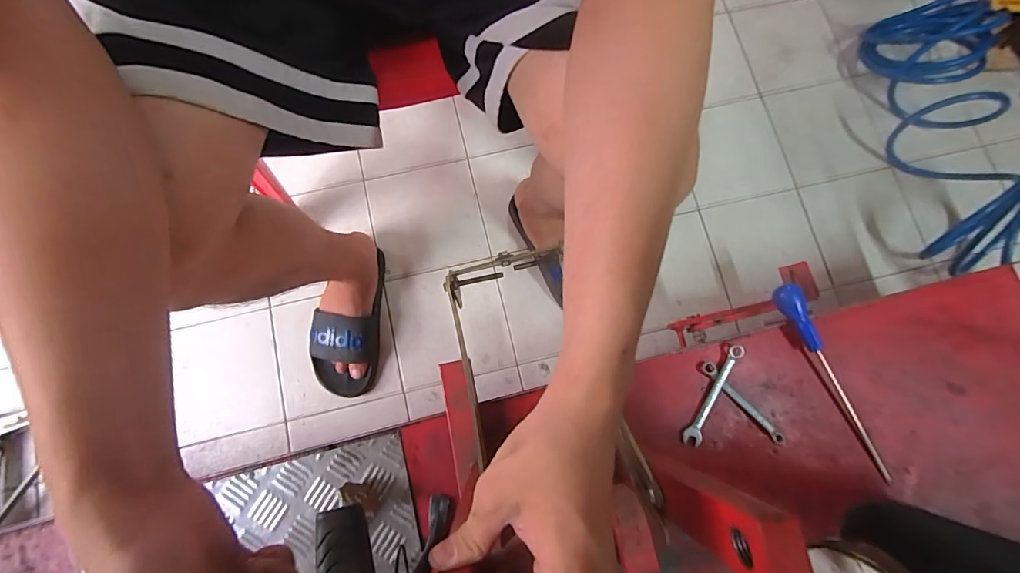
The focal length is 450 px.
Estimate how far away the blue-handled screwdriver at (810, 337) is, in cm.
58.7
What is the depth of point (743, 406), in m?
0.59
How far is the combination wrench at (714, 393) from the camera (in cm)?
59.5
